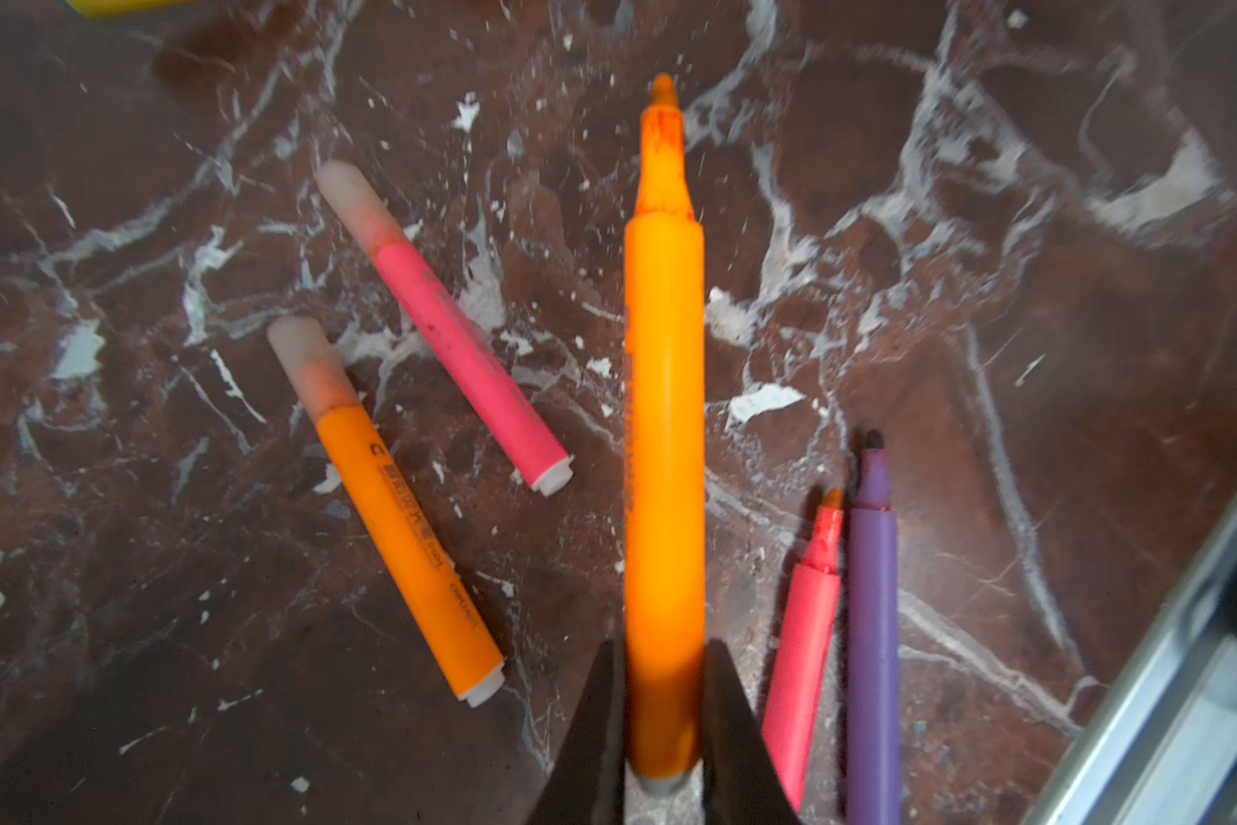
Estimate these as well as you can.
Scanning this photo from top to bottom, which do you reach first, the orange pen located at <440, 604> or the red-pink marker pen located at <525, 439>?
the red-pink marker pen

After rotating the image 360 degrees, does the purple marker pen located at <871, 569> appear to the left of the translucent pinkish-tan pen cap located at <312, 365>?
no

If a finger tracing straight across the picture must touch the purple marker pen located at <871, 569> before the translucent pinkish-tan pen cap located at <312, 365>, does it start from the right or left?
right

